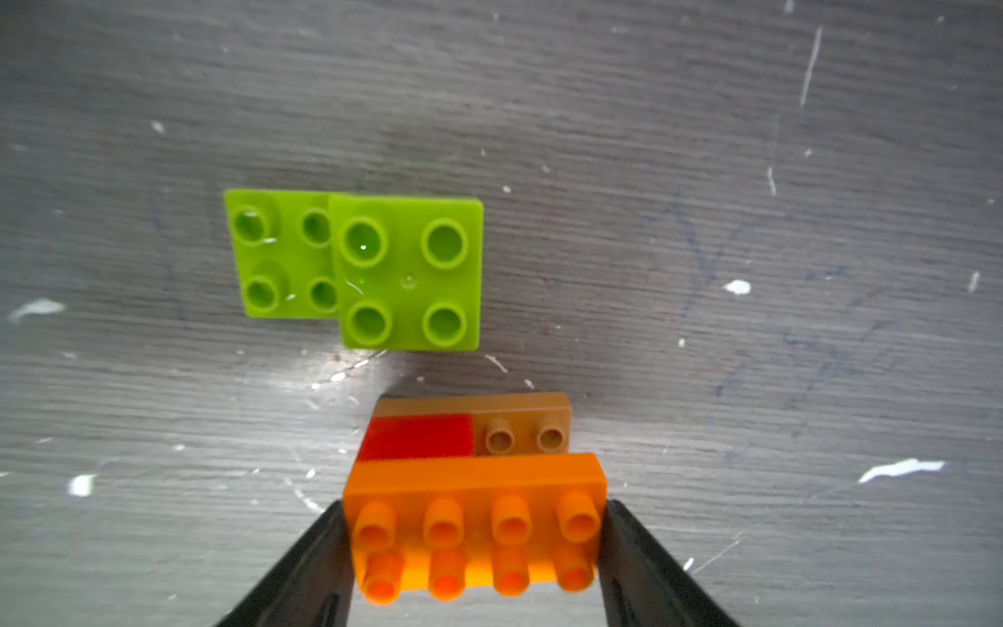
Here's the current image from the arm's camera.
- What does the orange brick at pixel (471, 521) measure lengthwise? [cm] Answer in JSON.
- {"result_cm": 5.6}
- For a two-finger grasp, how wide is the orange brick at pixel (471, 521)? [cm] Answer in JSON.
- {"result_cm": 2.9}
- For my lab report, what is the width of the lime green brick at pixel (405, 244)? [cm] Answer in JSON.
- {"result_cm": 2.9}
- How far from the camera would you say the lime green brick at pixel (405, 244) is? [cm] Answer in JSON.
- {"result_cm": 6.9}
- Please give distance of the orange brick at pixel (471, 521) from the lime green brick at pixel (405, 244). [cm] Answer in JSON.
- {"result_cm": 6.0}
